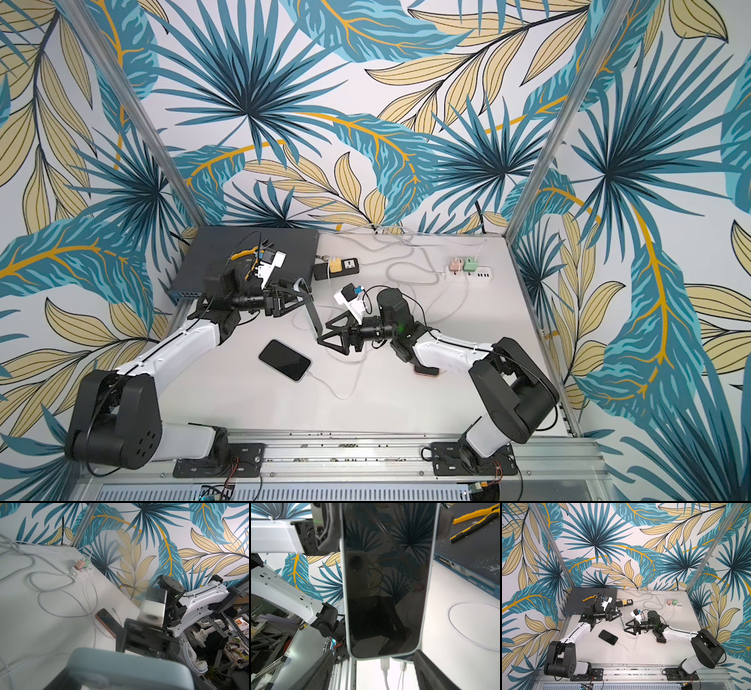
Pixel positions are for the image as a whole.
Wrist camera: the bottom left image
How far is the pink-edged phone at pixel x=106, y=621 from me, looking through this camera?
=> 47.0 cm
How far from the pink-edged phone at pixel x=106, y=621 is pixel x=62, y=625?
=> 17.8 cm
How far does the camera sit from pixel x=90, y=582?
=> 60.5 cm
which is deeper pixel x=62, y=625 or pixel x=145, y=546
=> Pixel x=145, y=546
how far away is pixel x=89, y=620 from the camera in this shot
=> 42.5 cm
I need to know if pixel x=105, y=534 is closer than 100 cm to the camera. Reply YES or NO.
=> YES
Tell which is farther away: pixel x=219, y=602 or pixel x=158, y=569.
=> Pixel x=158, y=569
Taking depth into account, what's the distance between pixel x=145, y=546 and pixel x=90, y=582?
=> 41.9 cm
